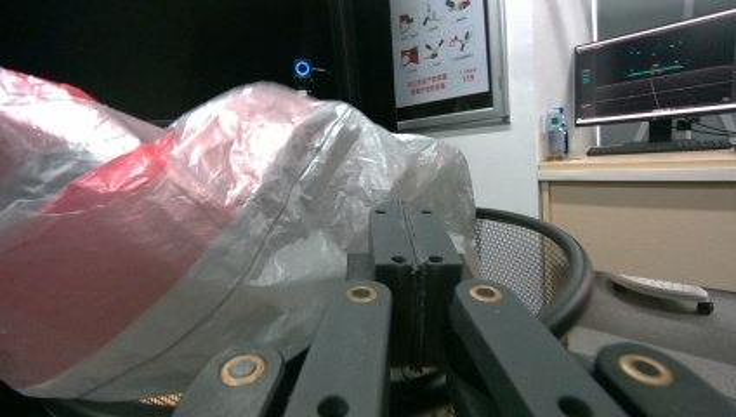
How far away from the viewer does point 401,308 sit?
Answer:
Looks like 3.4 in.
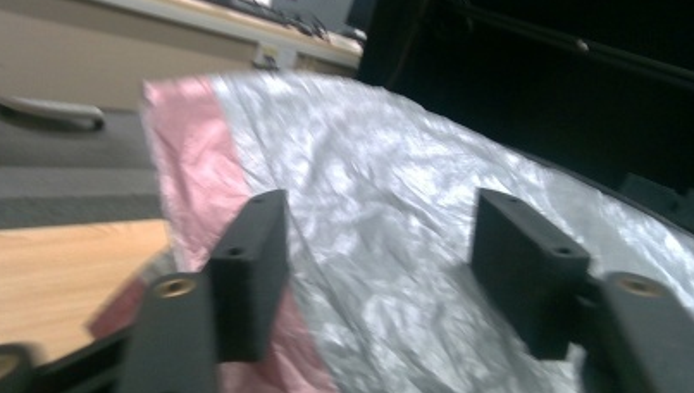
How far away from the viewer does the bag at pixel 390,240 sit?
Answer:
Looks like 5.2 in.
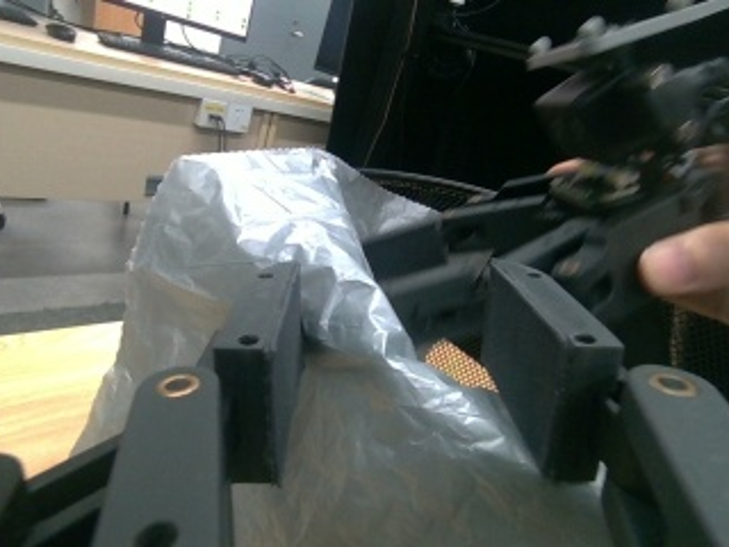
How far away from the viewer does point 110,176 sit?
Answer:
Looks like 55.7 in.
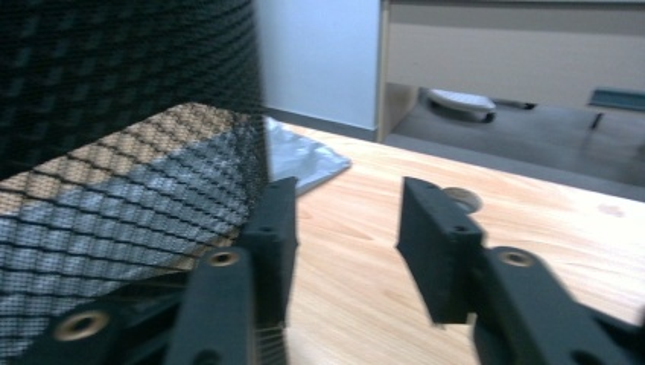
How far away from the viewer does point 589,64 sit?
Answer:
Looks like 43.4 in.
